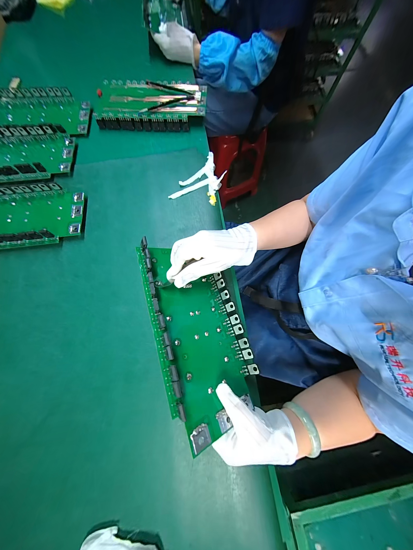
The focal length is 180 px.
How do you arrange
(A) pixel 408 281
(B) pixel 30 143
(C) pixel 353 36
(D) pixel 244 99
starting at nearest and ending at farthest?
(A) pixel 408 281
(B) pixel 30 143
(D) pixel 244 99
(C) pixel 353 36

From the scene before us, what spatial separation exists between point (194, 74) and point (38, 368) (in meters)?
0.904

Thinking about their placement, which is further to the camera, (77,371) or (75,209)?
(75,209)

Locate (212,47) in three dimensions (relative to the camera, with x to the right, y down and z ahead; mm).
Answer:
(17, -644, 498)

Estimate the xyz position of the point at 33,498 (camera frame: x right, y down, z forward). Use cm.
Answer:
(-26.2, 33.9, 26.7)

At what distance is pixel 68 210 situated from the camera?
0.389 m

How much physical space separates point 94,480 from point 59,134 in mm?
723

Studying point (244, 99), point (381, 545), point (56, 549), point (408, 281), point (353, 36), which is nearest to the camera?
point (408, 281)

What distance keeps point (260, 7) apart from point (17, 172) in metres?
0.774

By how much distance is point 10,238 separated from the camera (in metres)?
0.347

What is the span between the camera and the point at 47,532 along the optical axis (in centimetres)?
25.6

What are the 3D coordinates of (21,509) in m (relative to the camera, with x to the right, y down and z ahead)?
(-0.276, 0.351, 0.263)

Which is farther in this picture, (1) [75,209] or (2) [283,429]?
(1) [75,209]

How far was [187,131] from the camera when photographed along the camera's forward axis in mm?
467

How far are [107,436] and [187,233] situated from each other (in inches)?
15.24

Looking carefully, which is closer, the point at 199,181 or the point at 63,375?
the point at 63,375

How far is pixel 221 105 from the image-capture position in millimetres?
656

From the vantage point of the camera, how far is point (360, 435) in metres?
0.278

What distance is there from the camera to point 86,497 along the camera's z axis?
0.267 meters

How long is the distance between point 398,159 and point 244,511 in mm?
516

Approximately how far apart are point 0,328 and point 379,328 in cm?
62.3

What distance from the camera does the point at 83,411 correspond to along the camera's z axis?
0.978ft

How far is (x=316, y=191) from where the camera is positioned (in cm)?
32.4
